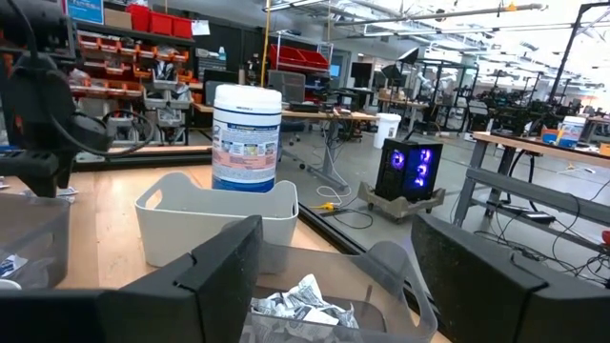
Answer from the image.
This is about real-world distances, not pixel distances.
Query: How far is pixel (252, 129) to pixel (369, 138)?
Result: 5.30 metres
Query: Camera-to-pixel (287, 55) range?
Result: Close to 3.46 metres.
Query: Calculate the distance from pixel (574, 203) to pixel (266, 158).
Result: Around 1.97 metres, point to point.
